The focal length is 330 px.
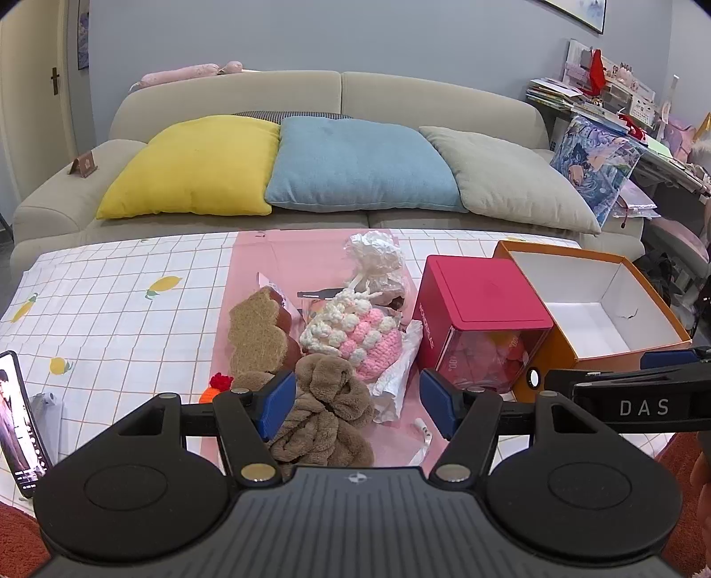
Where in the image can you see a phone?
[20,422]

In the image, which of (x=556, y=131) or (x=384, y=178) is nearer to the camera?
(x=384, y=178)

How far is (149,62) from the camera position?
0.997m

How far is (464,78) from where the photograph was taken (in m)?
1.260

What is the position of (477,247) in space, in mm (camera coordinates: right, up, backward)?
(234, 97, -619)

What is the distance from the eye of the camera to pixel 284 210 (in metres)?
0.681

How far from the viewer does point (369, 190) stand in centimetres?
65.2

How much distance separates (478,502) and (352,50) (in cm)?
155.0

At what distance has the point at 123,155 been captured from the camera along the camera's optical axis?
0.866 metres

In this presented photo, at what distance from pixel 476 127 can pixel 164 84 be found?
1352 millimetres

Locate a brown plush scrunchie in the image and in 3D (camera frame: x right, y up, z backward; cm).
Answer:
(324,409), at (-2.9, -9.7, -27.6)

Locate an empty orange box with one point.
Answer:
[595, 307]

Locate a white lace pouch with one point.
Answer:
[375,258]

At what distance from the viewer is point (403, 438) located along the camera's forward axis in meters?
0.326

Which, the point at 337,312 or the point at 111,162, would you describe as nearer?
the point at 337,312

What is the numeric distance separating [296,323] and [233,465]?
1.162 ft

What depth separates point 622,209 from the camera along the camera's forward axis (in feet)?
2.623

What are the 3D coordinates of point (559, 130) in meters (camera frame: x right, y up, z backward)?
(0.991, 0.820, -1.258)

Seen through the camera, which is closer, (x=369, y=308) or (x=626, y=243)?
(x=369, y=308)

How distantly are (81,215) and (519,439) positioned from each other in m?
1.046

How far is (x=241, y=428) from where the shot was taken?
0.077 meters
